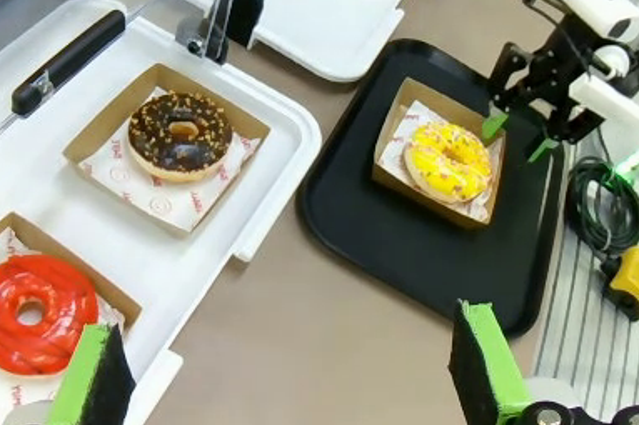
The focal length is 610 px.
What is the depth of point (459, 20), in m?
0.808
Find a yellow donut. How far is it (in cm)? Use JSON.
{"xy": [446, 159], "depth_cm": 58.9}
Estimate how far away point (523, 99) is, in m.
0.569
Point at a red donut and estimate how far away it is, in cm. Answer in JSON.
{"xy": [45, 284], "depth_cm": 40.9}
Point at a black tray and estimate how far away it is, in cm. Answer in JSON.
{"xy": [439, 262], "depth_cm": 55.4}
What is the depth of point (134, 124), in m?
0.527
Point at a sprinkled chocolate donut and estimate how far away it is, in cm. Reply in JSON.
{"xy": [179, 130], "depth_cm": 53.2}
